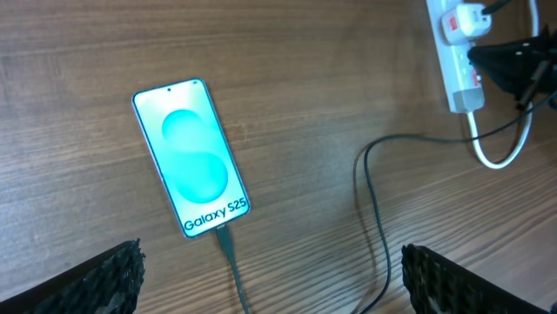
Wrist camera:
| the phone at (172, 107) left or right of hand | Left |
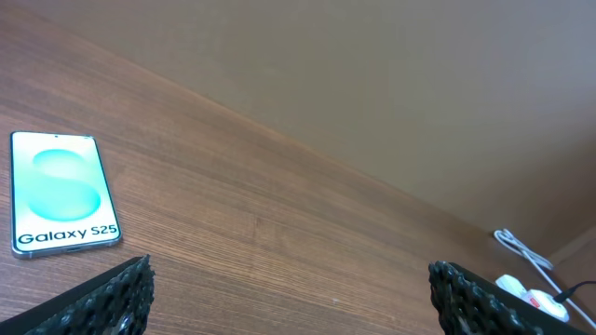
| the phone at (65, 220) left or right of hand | Left |
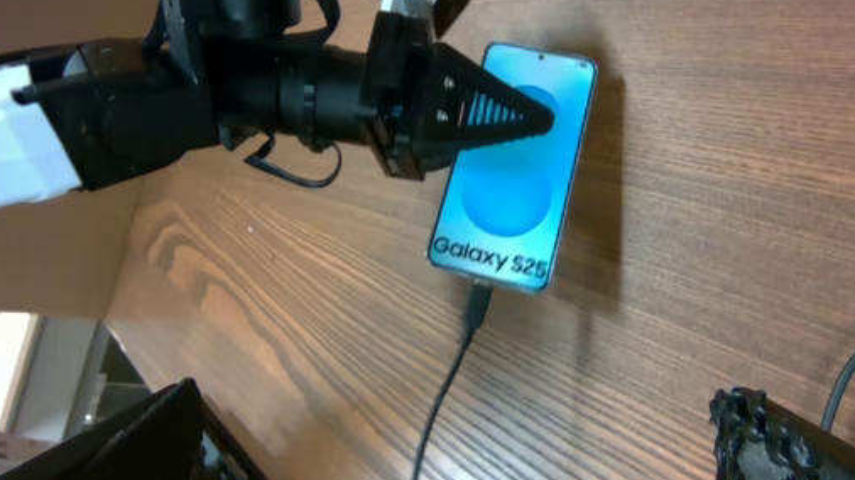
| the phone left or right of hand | Right |
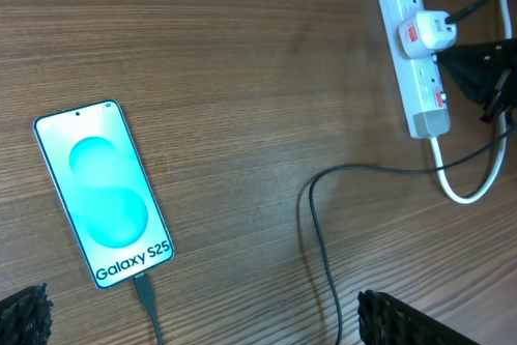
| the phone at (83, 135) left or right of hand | Left |
